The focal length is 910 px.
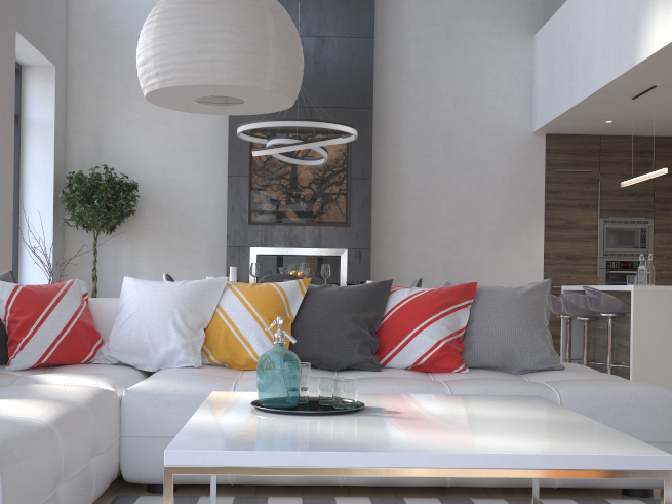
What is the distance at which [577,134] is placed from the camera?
995 cm

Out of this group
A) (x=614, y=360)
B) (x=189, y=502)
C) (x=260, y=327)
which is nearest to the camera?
(x=189, y=502)

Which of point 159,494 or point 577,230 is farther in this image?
point 577,230

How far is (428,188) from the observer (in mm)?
9856

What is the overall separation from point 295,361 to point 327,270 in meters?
5.03

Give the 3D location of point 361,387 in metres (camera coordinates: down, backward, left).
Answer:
(0.52, -3.46, -0.10)

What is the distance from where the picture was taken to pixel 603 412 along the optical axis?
3.42 meters

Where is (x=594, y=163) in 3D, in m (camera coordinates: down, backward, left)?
(-0.95, -9.94, -2.80)

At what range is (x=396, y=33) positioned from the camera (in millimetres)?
9908

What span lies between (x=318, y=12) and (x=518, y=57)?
222 centimetres

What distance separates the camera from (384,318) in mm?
4124

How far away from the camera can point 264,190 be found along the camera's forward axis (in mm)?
9441

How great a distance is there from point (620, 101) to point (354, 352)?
5.21 meters

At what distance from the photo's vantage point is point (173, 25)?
305 centimetres

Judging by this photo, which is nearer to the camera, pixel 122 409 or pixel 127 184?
pixel 122 409

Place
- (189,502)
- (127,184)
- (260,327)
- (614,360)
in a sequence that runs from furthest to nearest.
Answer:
(127,184)
(614,360)
(260,327)
(189,502)

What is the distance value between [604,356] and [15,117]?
616 centimetres

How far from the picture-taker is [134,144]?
32.0 ft

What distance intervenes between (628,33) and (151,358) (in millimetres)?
4862

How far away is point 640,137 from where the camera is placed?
32.7ft

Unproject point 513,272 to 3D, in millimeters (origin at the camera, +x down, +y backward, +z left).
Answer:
(224, -9860, -1918)

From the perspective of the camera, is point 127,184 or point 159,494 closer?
point 159,494

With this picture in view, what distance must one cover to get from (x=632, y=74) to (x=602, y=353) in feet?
8.00
